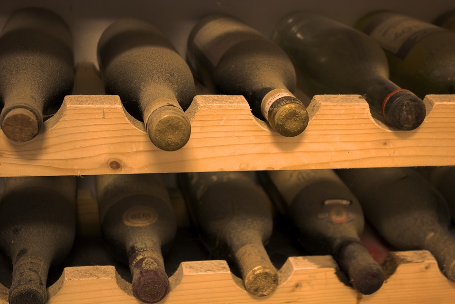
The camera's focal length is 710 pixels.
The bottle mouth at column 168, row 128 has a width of 0.029 m.
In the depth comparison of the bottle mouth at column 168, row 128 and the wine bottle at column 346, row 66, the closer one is the bottle mouth.
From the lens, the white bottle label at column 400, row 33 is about 0.691 m away.
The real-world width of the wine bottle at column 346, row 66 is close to 0.065 m.
